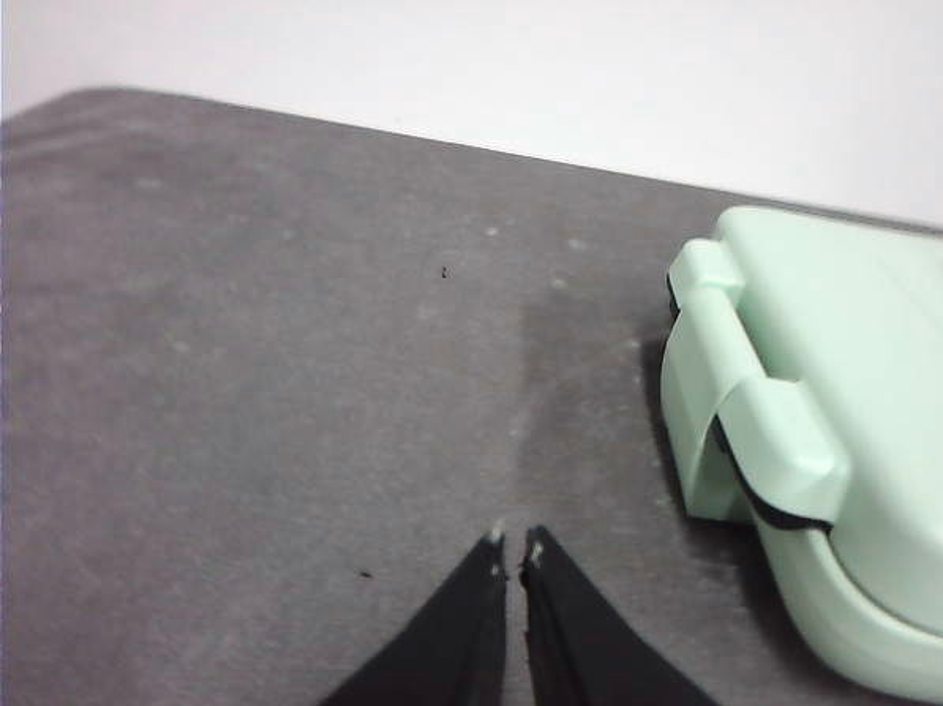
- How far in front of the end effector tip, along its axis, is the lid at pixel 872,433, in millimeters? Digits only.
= 103
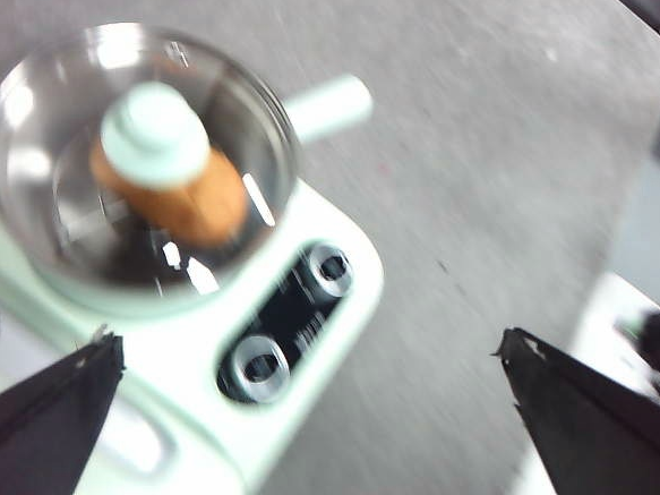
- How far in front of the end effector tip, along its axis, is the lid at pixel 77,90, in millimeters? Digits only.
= 178
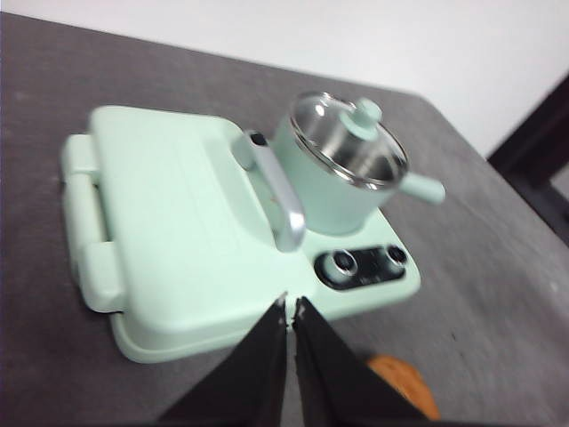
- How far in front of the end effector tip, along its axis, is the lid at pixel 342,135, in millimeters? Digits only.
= 346
